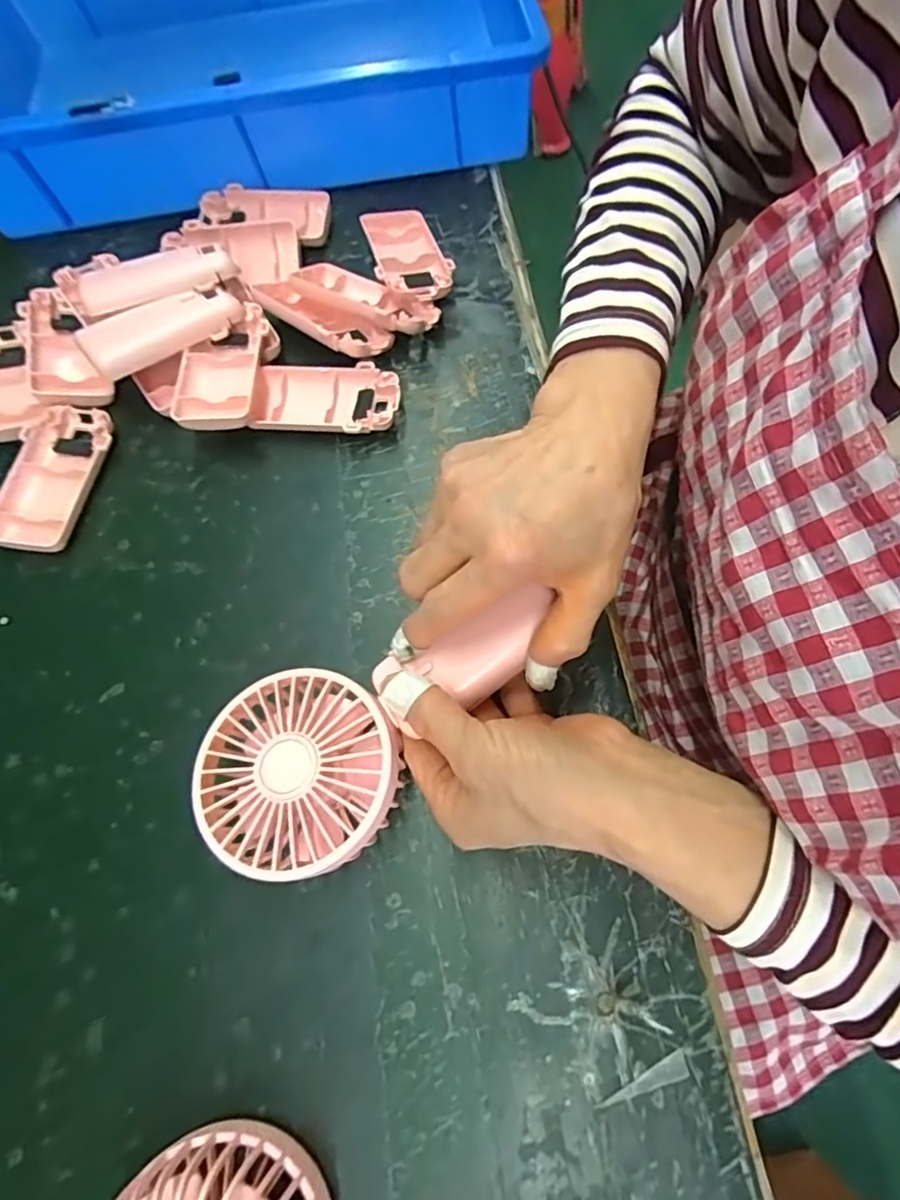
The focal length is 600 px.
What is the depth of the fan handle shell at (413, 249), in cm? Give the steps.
Endpoints: (360, 216), (449, 291)
Physical span ≈ 8.3 cm
Span in the image = √((449 − 360)² + (291 − 216)²) = 116 px
Distance = focal length × physical span / span in the image = 600 × 8.3 / 116 = 42.9 cm
